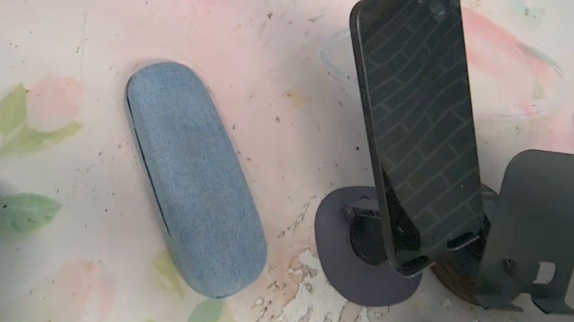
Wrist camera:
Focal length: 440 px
Q: Looking at the picture, what's the actual width of the blue fabric case?
A: 2 inches
Q: So how far away from us is the blue fabric case in this picture?
A: 11 inches
Q: Is the grey stand near column 547, row 198 or is the phone near column 407, row 23 the farther one from the camera?
A: the grey stand
Q: How long is the blue fabric case, measured along its longest visible side?
A: 6 inches
